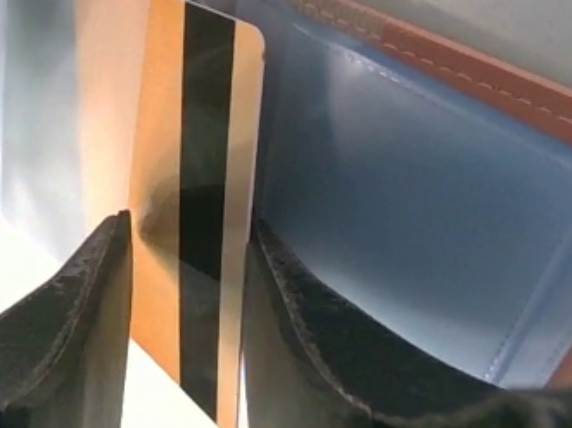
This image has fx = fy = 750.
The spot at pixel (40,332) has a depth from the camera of 8.6 cm.
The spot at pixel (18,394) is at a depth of 6.5 cm.
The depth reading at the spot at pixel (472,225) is 12.2 cm.
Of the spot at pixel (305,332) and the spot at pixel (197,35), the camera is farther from the spot at pixel (197,35).
